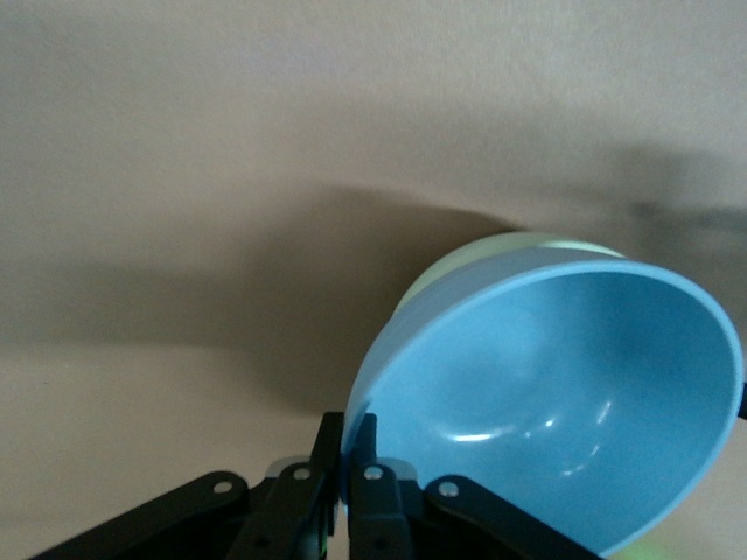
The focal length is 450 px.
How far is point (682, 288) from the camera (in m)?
0.13
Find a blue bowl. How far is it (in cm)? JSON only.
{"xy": [566, 378], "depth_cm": 19.5}
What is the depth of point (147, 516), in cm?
9.9
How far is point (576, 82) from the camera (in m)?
0.20
